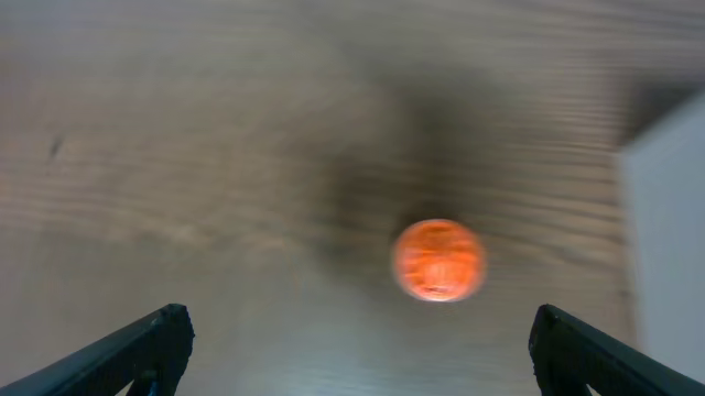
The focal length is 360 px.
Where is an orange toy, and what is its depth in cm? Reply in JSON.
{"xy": [438, 256], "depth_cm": 22.4}
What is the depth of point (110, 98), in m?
0.309
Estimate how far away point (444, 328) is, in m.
0.235
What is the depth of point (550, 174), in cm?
26.0
